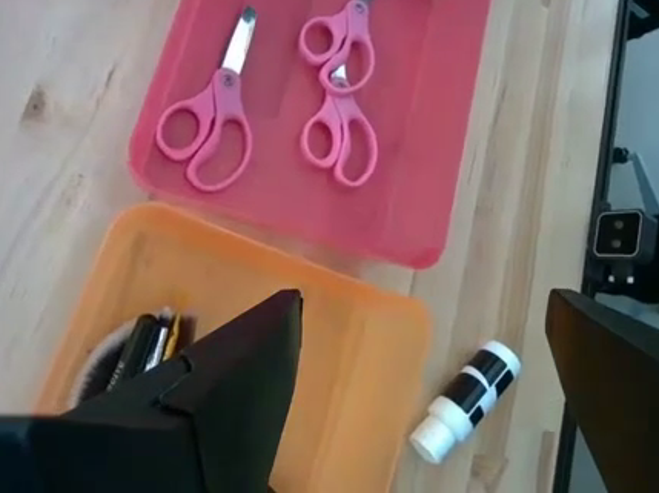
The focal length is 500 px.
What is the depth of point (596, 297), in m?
0.48
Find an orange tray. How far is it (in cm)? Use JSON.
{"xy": [174, 263], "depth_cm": 29.3}
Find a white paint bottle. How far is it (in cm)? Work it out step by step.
Pixel: (461, 407)
Edge pixels: (420, 454), (510, 350)
Size in the image = sqrt((510 - 420)**2 + (454 - 350)**2) = 138 px
Actual size ~ 10.0 cm
Distance = focal length * actual size / size in the image = 500 * 10.0 / 138 = 36.2 cm
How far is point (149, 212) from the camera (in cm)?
28.9
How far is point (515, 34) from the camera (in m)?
0.45
